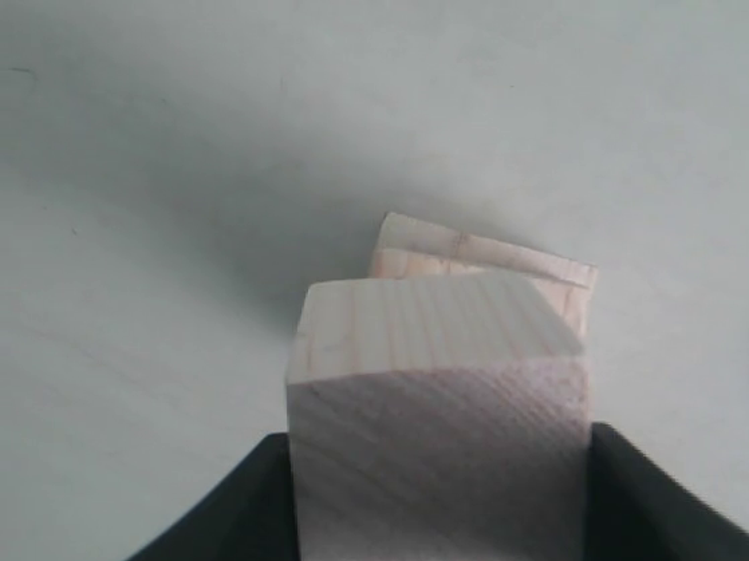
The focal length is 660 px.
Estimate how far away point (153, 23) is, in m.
0.324
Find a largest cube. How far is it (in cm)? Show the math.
Location: (438, 425)
Edge pixels: (292, 461), (588, 439)
Size in the image = sqrt((588 - 292)^2 + (461 - 439)^2) = 297 px
Physical size ≈ 4.8 cm
Depth = focal length * physical size / size in the image = 660 * 4.8 / 297 = 10.7 cm
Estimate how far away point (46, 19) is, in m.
0.329
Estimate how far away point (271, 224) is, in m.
0.325
